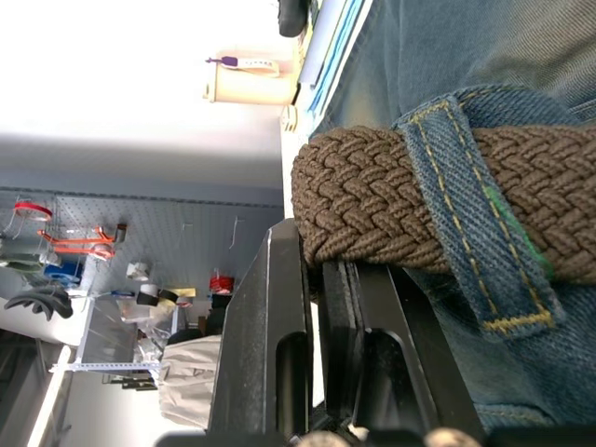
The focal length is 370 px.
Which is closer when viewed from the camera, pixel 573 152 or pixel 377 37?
pixel 573 152

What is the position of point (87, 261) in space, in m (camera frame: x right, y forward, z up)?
(-0.708, 1.229, -0.141)

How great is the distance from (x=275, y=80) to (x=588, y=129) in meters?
0.72

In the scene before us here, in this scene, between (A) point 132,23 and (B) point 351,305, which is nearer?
(B) point 351,305

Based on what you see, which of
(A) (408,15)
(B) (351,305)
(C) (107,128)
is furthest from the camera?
(C) (107,128)

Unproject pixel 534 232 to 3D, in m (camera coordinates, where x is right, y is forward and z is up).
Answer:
(0.043, 0.064, -0.002)

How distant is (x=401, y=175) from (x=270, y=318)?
3.7 centimetres

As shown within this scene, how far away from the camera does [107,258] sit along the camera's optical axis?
3.795 ft

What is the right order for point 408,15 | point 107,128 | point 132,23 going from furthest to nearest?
point 107,128, point 132,23, point 408,15

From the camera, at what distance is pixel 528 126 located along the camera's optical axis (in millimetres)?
75

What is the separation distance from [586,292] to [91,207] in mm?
1072

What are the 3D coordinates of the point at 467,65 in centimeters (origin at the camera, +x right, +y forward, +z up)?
(10.8, 22.5, 9.6)

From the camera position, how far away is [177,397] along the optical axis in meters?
1.18

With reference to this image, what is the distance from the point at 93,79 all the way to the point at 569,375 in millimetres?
930

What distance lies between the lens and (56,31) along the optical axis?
0.68 meters

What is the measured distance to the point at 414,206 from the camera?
69 mm

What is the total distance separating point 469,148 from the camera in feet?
0.23

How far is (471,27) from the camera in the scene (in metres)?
0.22

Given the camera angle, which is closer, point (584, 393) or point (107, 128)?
point (584, 393)

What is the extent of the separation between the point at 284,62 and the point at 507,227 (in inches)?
30.38

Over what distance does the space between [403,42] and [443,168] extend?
28.3 cm

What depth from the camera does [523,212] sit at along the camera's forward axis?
6.6 cm

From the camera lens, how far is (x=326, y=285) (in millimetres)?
65
